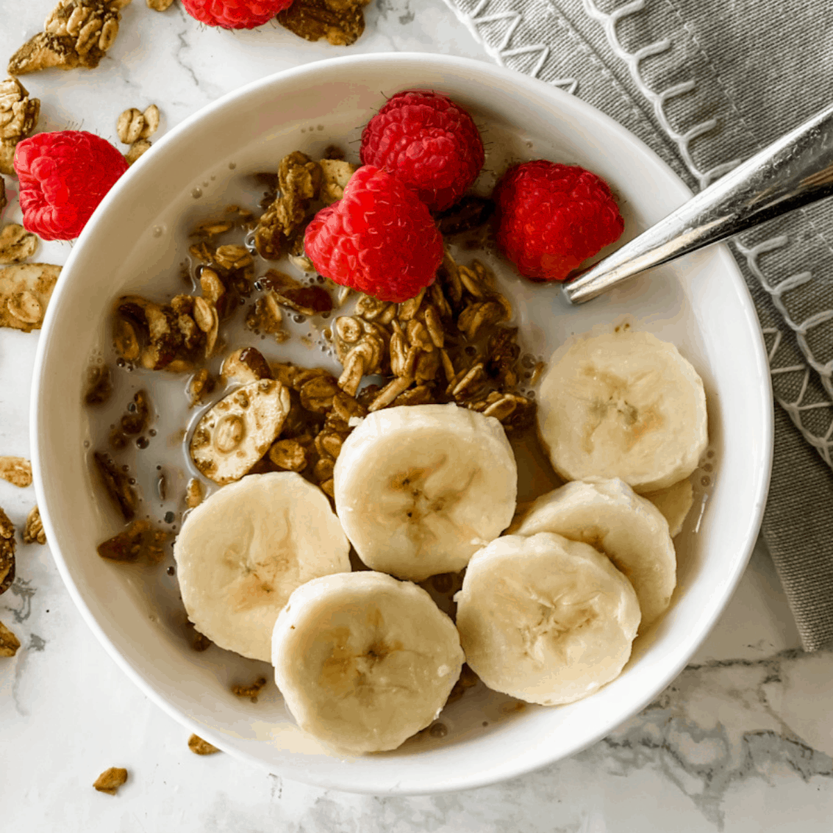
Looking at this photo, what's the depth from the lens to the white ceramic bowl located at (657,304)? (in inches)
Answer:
9.2 inches
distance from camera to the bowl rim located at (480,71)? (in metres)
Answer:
0.220 metres
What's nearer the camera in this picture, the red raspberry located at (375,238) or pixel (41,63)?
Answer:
The red raspberry located at (375,238)
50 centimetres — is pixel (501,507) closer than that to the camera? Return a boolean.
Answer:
True
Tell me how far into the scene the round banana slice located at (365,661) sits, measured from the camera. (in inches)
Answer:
8.5 inches
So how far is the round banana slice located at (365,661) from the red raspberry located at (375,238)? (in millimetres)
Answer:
74 millimetres
